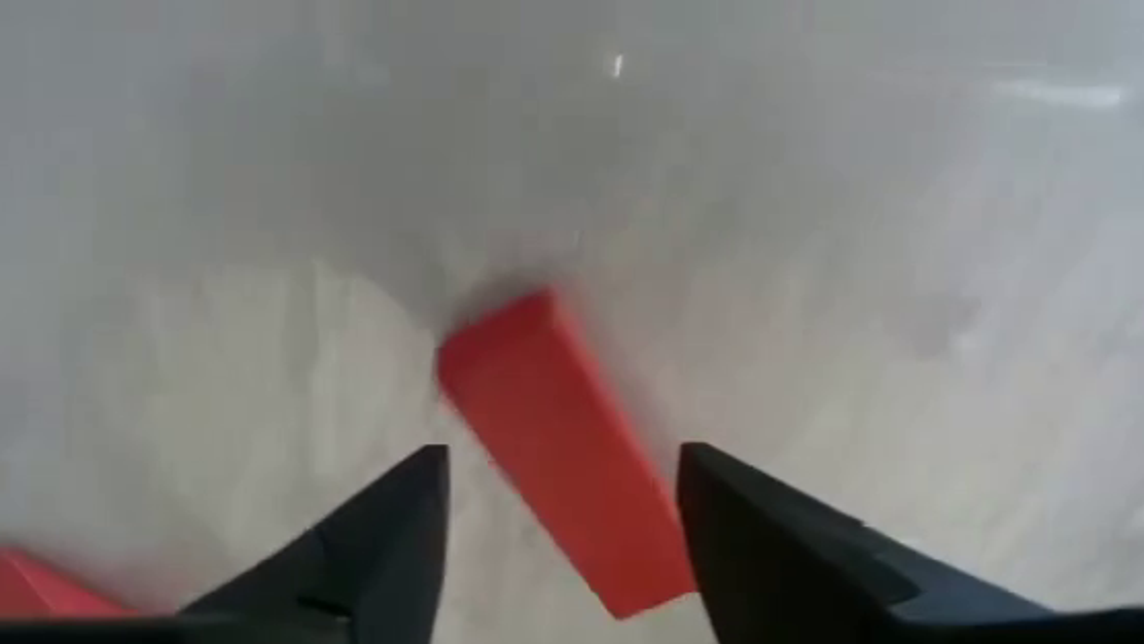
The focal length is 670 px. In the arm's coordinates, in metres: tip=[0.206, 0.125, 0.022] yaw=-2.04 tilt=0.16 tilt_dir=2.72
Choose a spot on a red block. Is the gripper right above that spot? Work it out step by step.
Red block: at (517, 369)
Where the gripper would land: (569, 390)
Offset right in the picture ≈ -0.010 m
Offset up in the picture ≈ 0.005 m
Picture right, in the arm's axes = (cos(yaw), sin(yaw)) = (cos(-2.04), sin(-2.04)) = (-0.452, -0.892)
Picture up, in the arm's axes = (-sin(yaw), cos(yaw)) = (0.892, -0.452)
Move = offset right × picture right + offset up × picture up = -0.010 × (-0.452, -0.892) + 0.005 × (0.892, -0.452) = (0.009, 0.007) m
Goal = tip + move = (0.206, 0.125) + (0.009, 0.007) = (0.215, 0.132) m
Distance to move = √(0.009² + 0.007²) = 0.011 m
Lined up (within 0.02 m)? 0.011 < 0.02, so yes
